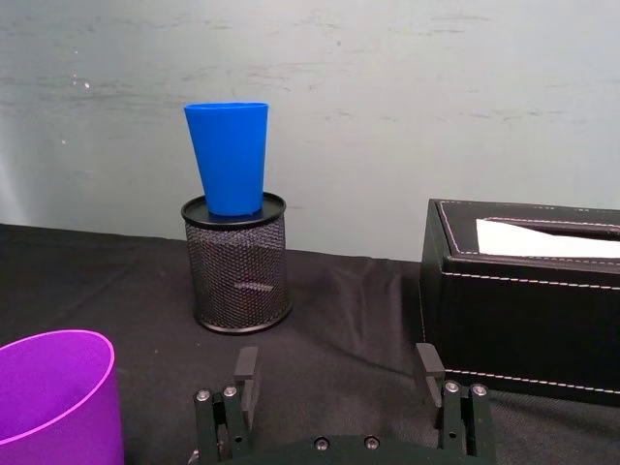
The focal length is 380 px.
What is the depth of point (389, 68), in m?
0.645
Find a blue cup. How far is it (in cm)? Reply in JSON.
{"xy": [227, 131], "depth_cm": 26.5}
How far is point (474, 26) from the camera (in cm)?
60.0
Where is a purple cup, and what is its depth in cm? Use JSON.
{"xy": [59, 392], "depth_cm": 18.9}
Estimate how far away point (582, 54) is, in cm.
58.8
